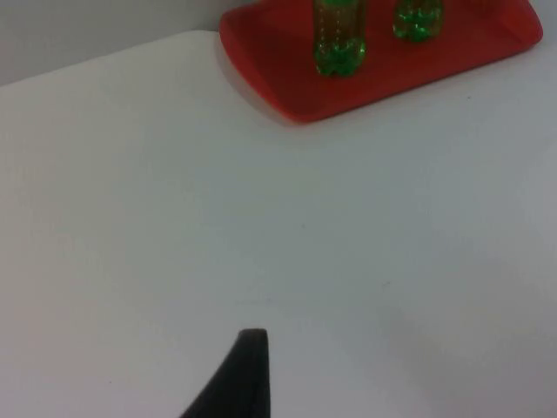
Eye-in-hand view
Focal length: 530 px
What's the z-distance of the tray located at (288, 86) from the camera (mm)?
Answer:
640 mm
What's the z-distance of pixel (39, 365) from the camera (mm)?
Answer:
436 mm
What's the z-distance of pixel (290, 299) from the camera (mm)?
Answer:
461 mm
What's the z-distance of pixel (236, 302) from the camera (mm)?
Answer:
461 mm
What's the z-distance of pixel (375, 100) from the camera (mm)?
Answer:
619 mm
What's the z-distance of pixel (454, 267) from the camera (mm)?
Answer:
470 mm
